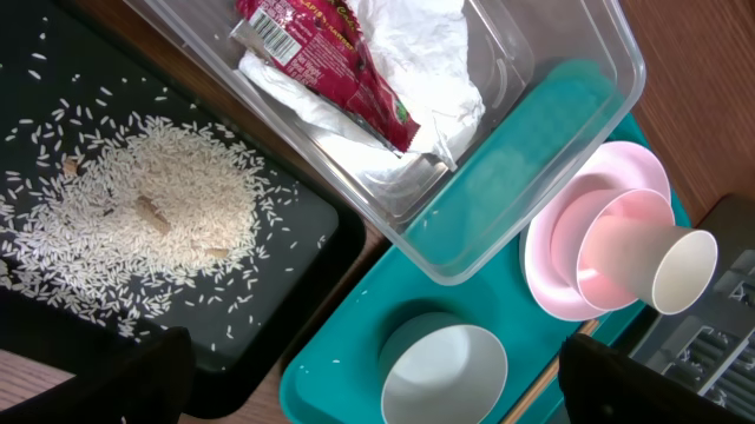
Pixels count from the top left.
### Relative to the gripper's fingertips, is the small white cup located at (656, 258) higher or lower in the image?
Higher.

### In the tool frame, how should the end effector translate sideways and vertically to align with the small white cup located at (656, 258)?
Right by 8.9 in, down by 3.8 in.

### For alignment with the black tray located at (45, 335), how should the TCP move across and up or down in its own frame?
Left by 8.8 in, down by 4.5 in.

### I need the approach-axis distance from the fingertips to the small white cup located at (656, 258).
Approx. 7.5 in.

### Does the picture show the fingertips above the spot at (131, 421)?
Yes.

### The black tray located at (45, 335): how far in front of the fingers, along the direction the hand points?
Approx. 4.8 in.

